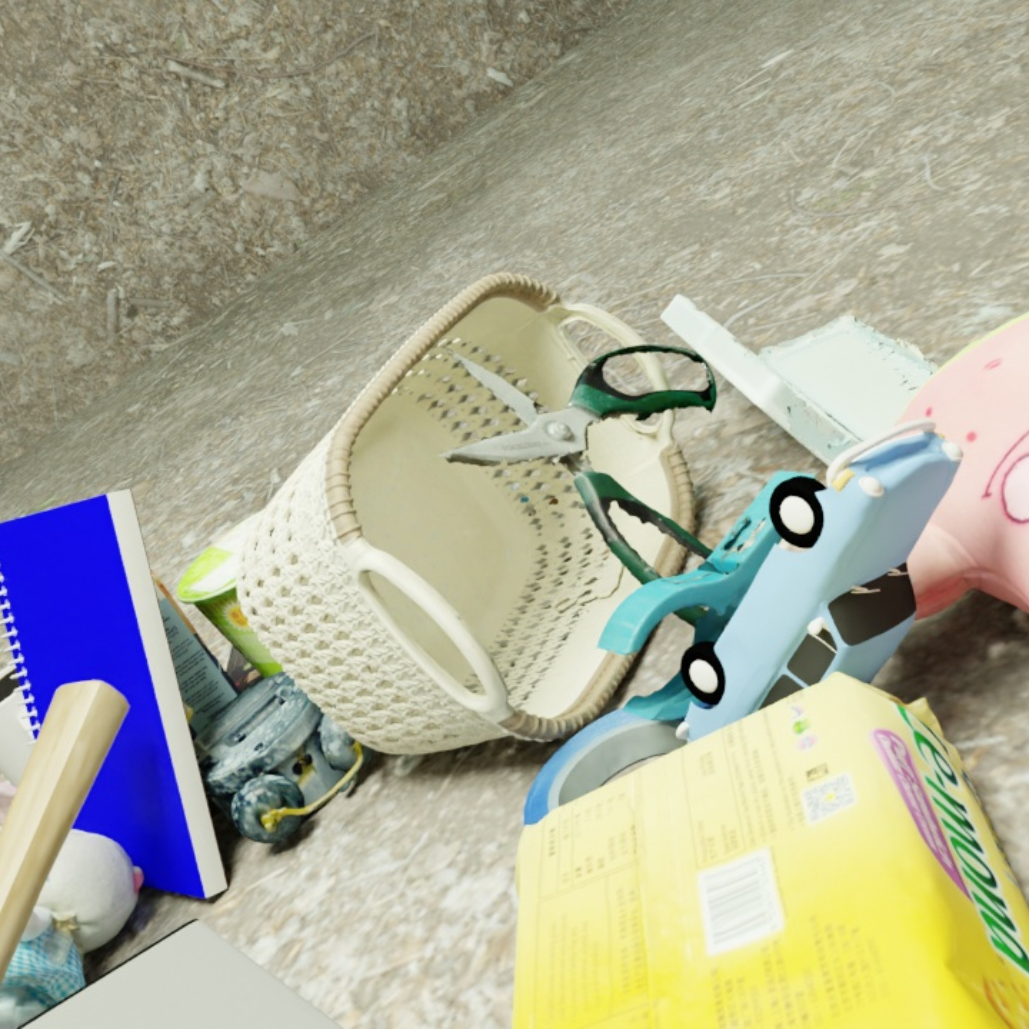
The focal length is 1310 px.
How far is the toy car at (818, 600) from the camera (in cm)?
46.2
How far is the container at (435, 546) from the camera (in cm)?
65.9
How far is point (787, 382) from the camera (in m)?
0.686
